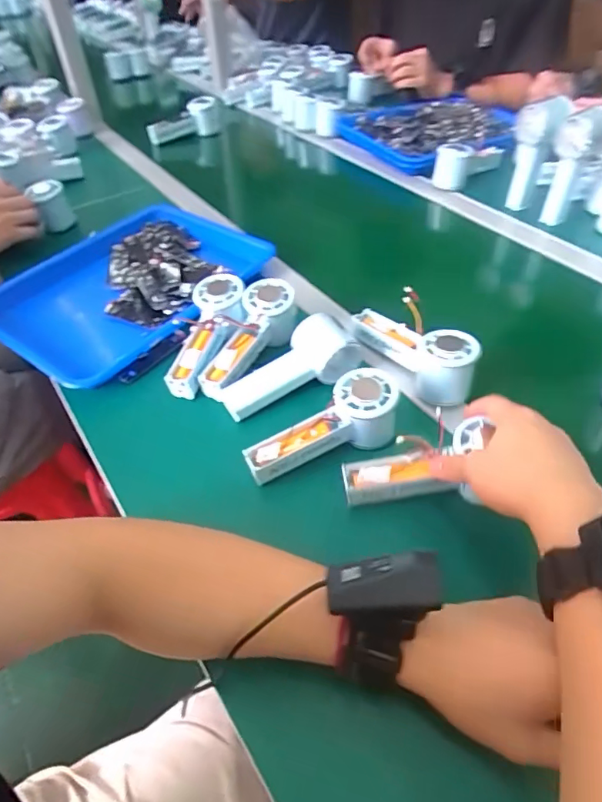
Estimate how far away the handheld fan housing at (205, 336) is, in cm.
56.0
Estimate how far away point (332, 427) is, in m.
0.435
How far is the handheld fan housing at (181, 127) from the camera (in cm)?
104.7
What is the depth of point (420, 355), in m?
0.498
